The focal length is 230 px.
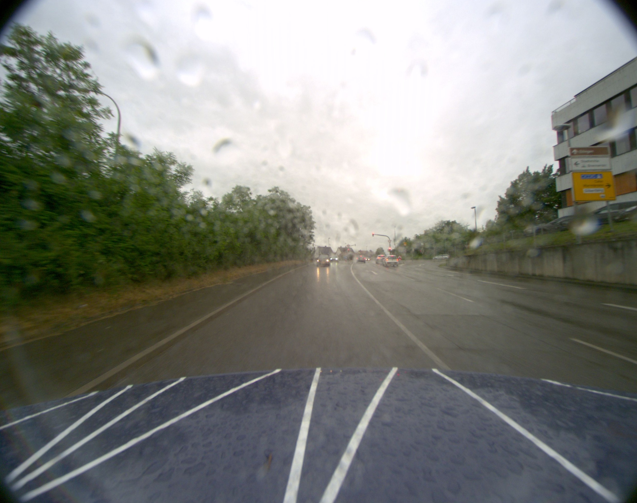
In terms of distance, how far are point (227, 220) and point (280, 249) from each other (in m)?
14.8

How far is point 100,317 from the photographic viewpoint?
17.4ft

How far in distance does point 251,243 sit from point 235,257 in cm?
572

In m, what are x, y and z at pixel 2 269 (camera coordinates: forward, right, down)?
(4.10, -5.74, 0.33)

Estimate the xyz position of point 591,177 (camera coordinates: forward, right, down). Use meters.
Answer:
(11.01, 13.24, -3.59)

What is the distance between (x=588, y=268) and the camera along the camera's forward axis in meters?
10.3

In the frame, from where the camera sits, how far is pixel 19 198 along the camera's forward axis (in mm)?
4810

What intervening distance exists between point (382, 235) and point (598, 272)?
39802 mm

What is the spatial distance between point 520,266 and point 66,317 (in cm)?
2044

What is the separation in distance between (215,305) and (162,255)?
3227mm

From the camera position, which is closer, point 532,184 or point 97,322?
point 97,322

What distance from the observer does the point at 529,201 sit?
25.9 m

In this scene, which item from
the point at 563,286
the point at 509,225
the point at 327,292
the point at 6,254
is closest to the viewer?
the point at 6,254

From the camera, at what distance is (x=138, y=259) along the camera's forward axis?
23.7ft

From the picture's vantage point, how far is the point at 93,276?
5453mm

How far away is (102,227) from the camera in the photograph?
6359 millimetres

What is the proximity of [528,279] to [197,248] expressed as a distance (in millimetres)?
17834

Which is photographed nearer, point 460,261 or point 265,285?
point 265,285

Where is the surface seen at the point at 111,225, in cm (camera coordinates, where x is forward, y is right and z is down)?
(674, -616, -77)

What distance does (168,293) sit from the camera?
25.9ft

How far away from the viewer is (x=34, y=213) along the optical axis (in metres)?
4.69

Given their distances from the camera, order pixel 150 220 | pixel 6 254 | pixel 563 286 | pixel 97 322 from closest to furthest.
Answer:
pixel 6 254 → pixel 97 322 → pixel 150 220 → pixel 563 286

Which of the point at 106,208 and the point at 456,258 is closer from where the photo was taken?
the point at 106,208
